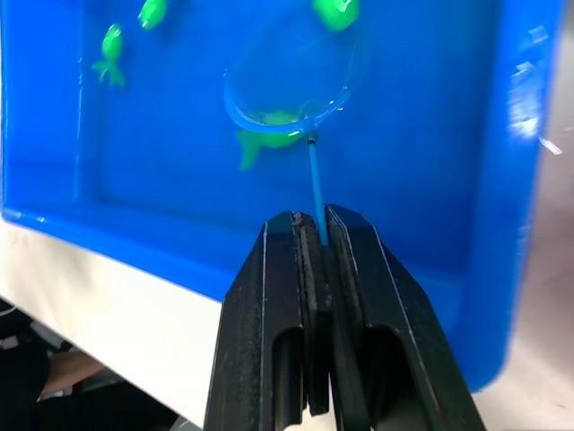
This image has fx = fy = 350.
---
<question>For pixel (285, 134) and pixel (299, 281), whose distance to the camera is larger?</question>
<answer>Pixel (285, 134).</answer>
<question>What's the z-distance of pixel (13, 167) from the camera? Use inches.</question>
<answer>About 8.7 in.</answer>
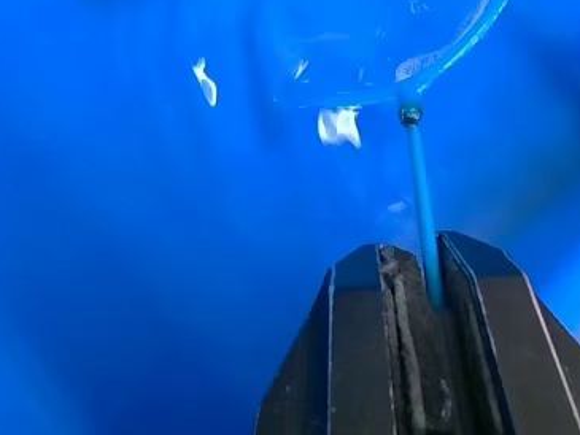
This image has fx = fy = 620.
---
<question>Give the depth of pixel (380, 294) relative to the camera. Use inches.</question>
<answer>About 2.8 in.</answer>
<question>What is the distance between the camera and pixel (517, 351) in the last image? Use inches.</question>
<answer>About 2.4 in.</answer>
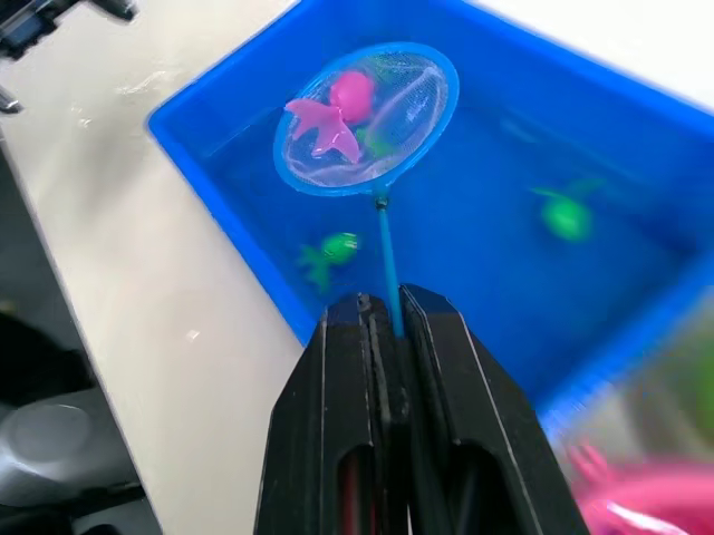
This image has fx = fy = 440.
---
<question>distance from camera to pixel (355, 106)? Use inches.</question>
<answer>About 7.0 in.</answer>
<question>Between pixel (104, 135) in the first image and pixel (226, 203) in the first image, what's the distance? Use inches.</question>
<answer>About 5.2 in.</answer>
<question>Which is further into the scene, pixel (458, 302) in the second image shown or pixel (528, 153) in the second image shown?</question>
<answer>Pixel (528, 153) in the second image shown.</answer>
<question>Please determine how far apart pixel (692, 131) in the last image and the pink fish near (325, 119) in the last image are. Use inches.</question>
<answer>About 6.1 in.</answer>
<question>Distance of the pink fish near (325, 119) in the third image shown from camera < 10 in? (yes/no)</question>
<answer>Yes.</answer>
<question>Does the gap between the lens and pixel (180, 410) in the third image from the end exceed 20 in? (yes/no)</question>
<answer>No.</answer>
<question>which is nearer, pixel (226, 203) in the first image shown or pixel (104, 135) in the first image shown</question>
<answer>Pixel (226, 203) in the first image shown.</answer>
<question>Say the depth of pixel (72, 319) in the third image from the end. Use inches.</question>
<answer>About 14.0 in.</answer>
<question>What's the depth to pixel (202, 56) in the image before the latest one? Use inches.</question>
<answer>About 7.0 in.</answer>
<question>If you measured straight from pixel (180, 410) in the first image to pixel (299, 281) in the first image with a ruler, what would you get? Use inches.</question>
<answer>About 9.9 in.</answer>
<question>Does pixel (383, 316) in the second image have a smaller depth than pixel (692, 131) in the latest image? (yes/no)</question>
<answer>Yes.</answer>
